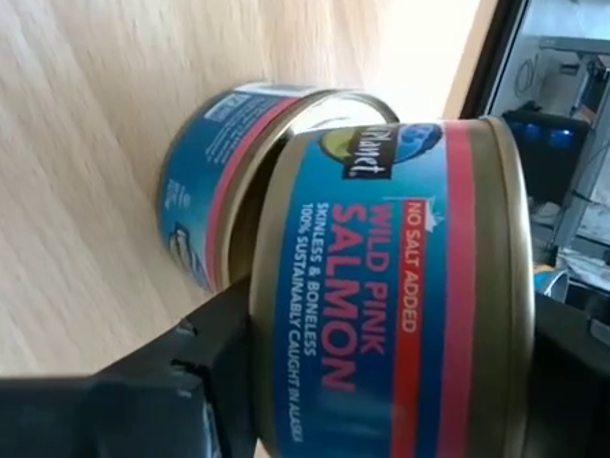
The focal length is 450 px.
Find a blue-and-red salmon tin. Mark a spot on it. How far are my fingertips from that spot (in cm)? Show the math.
Where the fingertips would meet: at (365, 285), depth ≈ 10.9 cm
Blue-and-red salmon tin: at (392, 293), depth ≈ 7.6 cm
Ahead = object depth - fingertip depth = 7.6 - 10.9 = -3.3 cm
Right of the fingertips ≈ 0.1 cm
Down from the fingertips ≈ -0.4 cm
Distance = sqrt(ahead^2 + right^2 + down^2) = sqrt((-3.3)^2 + 0.1^2 + (-0.4)^2) = 3.3 cm
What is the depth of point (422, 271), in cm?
7.6
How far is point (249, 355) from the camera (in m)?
0.078
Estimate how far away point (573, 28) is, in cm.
313.3
